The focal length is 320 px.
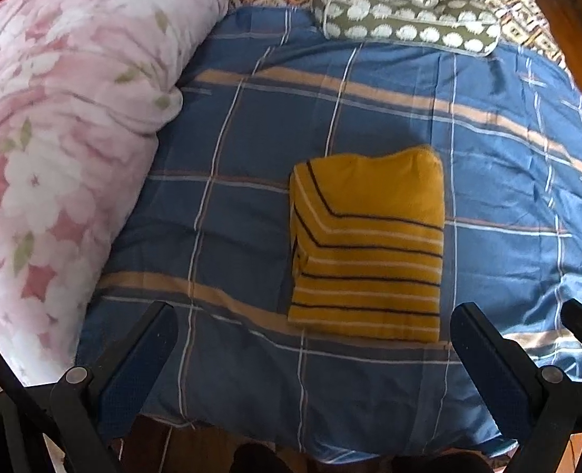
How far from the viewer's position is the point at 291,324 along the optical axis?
0.425 m

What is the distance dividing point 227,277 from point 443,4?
0.735 metres

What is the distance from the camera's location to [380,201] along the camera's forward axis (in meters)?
0.448

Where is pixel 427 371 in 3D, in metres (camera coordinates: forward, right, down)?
(0.421, 0.197, 0.204)

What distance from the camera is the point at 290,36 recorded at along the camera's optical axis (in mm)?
603

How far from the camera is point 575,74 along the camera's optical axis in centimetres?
124.1

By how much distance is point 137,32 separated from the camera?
1.265ft

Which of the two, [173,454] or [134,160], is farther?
[173,454]

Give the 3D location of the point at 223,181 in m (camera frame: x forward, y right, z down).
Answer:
(0.520, -0.112, -0.088)

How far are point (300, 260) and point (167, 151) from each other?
31.3 cm

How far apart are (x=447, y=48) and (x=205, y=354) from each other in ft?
2.510

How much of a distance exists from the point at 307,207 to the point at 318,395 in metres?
0.272

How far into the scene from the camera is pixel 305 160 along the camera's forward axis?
530mm

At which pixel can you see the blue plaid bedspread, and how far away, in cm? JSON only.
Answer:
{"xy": [501, 184], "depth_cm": 49.6}

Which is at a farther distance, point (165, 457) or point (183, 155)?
point (165, 457)

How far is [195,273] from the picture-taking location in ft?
1.570

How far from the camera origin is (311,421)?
0.413 meters

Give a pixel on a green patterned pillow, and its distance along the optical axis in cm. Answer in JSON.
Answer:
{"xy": [401, 13], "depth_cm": 53.2}

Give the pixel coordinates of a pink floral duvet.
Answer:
(43, 110)

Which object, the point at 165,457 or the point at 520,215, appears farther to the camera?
the point at 165,457
